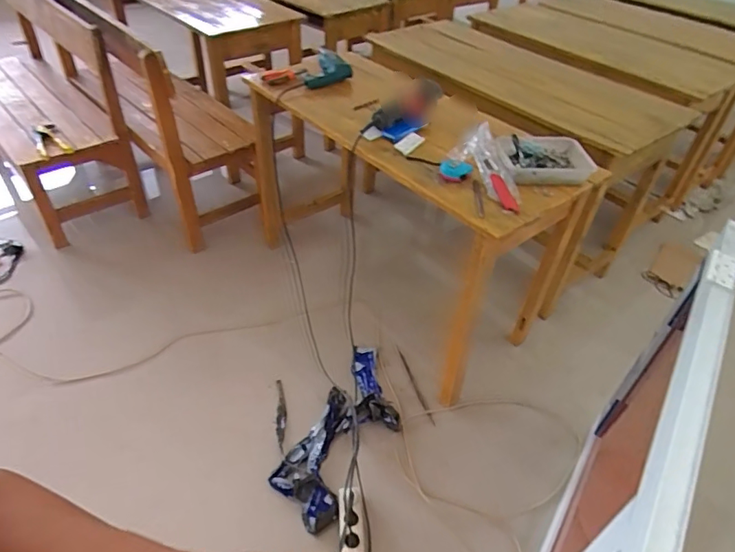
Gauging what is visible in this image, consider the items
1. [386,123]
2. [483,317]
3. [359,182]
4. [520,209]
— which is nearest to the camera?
[520,209]

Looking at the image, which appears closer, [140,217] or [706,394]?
[706,394]

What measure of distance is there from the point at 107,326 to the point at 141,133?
71.5 cm

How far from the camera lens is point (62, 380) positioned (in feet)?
5.177

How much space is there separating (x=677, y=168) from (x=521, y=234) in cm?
142.1

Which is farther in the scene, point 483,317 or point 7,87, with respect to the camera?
point 7,87

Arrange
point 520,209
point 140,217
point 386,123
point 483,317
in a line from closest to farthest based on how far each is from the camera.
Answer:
1. point 520,209
2. point 386,123
3. point 483,317
4. point 140,217

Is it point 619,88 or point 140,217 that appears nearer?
point 619,88

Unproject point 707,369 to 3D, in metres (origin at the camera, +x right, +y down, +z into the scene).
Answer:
(0.477, 0.131, 0.703)

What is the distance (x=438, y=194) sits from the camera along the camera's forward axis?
4.017 ft

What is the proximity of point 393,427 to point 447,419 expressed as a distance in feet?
0.619

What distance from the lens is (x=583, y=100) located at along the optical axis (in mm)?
1808

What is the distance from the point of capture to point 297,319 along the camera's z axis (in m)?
1.789

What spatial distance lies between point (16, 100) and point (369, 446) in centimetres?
198.2

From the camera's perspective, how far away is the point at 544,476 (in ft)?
5.098

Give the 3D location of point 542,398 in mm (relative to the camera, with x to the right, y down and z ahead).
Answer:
(618, 432, 1775)

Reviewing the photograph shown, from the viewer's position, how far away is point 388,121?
54.21 inches

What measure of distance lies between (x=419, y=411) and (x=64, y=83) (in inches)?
82.99

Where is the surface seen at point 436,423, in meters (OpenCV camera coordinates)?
(0.215, 0.456, 1.551)

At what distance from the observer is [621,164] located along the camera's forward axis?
1.482 meters

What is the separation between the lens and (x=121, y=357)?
166.8cm

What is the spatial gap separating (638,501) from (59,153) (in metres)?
2.000

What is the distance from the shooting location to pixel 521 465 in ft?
5.122
